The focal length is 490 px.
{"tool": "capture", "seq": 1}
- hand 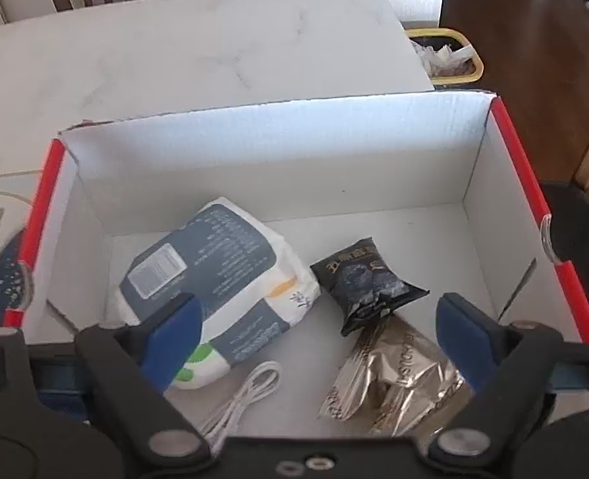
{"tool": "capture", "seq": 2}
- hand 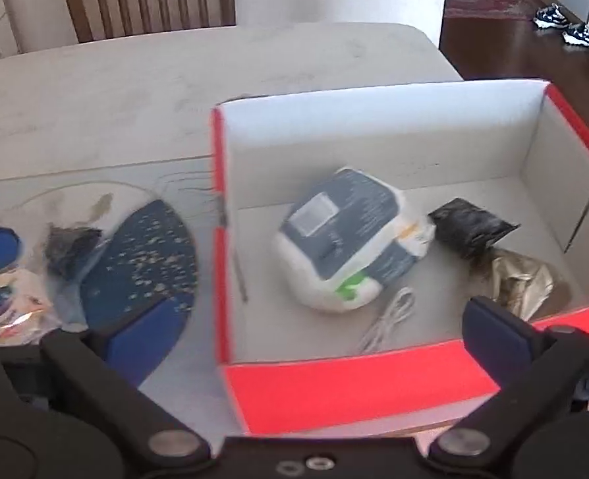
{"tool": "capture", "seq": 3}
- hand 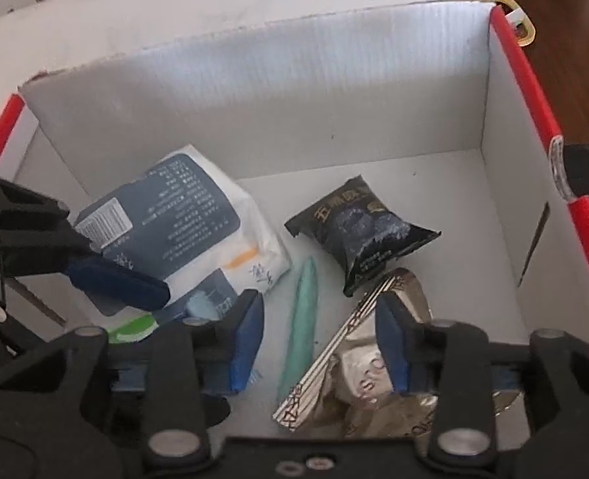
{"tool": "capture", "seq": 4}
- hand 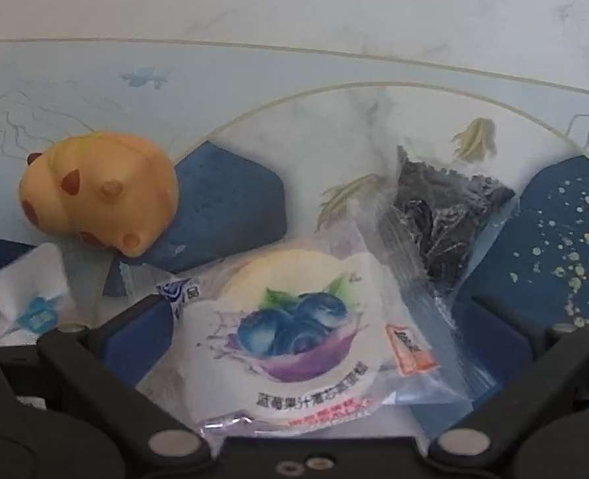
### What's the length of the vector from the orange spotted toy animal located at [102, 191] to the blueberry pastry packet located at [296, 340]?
9.3cm

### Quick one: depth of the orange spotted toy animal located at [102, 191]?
17.3cm

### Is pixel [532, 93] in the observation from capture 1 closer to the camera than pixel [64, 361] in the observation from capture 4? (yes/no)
no

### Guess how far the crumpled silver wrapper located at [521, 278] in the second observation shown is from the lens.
30.4cm

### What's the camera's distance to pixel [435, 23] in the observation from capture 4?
28.7cm

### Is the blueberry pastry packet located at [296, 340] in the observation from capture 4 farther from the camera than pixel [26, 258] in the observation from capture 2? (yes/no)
no

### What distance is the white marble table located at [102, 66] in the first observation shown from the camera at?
49.7cm

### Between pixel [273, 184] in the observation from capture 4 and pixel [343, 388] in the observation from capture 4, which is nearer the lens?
pixel [343, 388] in the observation from capture 4

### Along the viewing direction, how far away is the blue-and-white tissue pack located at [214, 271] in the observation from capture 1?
29.3cm

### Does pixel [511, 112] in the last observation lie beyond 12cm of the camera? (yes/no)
yes

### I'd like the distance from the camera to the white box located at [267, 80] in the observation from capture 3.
25.6cm

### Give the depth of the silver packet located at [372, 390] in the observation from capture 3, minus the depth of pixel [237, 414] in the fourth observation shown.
6.0cm

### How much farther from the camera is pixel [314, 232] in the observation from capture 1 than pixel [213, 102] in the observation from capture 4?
9.5cm

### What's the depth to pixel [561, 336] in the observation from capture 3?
8.7cm

